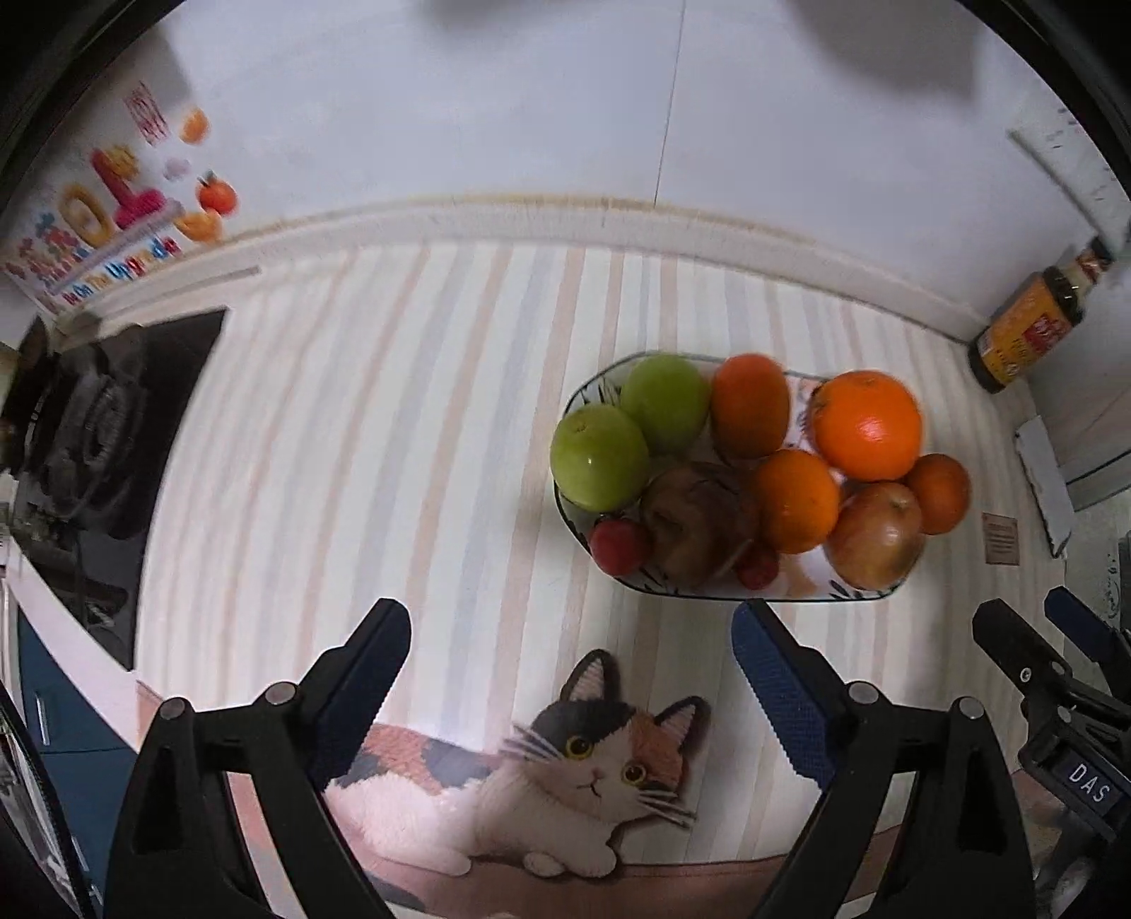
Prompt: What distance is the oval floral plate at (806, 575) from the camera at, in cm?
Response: 24.3 centimetres

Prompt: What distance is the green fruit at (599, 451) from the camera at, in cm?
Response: 21.3 centimetres

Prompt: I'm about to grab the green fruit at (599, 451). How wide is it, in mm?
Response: 51 millimetres

